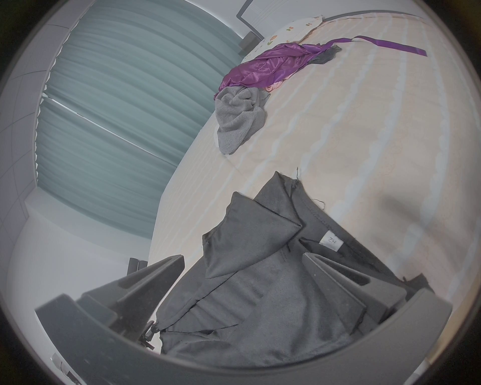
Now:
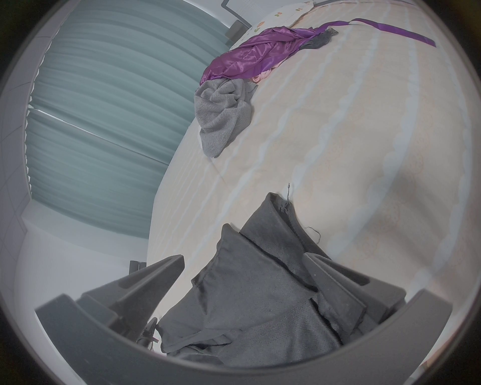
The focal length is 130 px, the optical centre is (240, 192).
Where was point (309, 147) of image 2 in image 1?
[313, 141]
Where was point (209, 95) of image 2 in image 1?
[228, 99]
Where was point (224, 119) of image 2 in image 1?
[241, 120]
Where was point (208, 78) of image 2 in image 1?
[227, 85]
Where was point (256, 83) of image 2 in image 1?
[269, 92]
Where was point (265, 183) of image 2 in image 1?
[277, 170]
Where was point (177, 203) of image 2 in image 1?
[189, 197]
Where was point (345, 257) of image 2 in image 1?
[345, 218]
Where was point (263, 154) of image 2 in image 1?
[276, 148]
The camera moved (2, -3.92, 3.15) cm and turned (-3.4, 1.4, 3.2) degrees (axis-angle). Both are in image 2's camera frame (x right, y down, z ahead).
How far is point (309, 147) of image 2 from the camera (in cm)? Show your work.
In image 1: (313, 141)
Lens distortion: too large to triangulate
Depth by eye ≈ 13.6 cm
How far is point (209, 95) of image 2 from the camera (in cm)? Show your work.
In image 1: (228, 99)
Lens distortion: too large to triangulate
Depth by eye ≈ 25.4 cm
